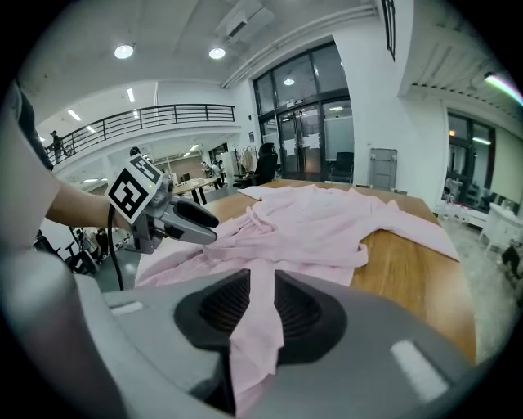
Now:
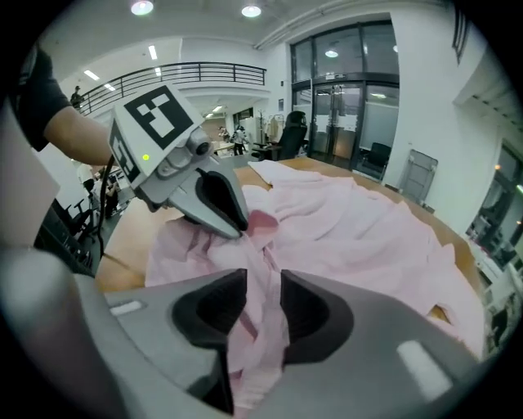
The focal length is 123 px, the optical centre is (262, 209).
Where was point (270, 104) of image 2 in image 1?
[241, 138]
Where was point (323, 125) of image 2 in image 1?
[291, 148]
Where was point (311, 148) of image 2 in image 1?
[285, 170]
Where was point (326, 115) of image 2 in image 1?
[292, 139]
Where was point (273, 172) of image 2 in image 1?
[258, 193]
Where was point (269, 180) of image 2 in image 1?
[259, 198]
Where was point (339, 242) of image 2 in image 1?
[305, 216]
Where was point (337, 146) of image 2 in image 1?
[307, 163]
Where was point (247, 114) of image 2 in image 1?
[222, 150]
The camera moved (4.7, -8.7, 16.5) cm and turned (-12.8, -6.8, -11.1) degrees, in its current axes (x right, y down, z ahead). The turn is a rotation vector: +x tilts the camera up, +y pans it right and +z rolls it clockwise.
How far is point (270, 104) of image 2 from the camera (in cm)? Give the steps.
Same point in image 1: (241, 138)
Lens distortion: too large to triangulate
Depth by eye ~ 414.8 cm
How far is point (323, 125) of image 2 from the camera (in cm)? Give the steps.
Same point in image 1: (291, 148)
Lens distortion: too large to triangulate
Depth by eye ~ 324.8 cm
